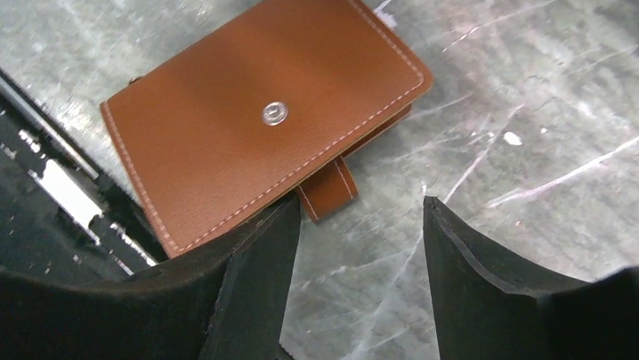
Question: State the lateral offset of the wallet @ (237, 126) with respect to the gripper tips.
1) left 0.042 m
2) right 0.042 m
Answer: 1

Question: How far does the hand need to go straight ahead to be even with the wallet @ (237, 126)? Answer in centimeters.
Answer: 1.2 cm.

